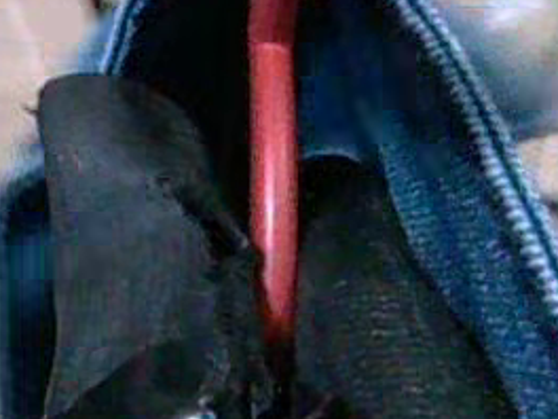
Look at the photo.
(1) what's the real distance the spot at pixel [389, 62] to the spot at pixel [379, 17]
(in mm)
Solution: 5 millimetres
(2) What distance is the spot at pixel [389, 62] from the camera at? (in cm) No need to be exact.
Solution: 9 centimetres
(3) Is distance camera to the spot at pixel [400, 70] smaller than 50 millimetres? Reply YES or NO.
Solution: NO
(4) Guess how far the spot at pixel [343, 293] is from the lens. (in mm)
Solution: 68 millimetres
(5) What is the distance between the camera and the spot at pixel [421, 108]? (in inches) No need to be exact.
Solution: 4 inches
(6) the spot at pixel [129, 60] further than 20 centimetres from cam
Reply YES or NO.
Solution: NO
